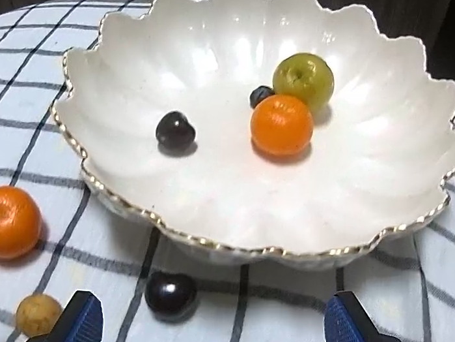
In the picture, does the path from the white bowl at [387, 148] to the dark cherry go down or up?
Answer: Down.
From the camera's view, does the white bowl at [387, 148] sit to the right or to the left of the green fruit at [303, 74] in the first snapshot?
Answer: Right.
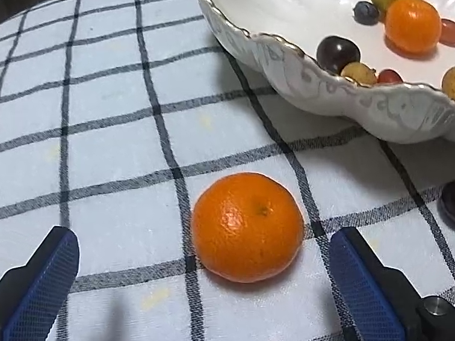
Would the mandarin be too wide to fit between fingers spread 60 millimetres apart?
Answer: No.
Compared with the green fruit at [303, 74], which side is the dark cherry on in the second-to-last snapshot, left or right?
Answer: Left.
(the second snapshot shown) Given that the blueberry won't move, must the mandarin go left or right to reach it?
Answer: Right.
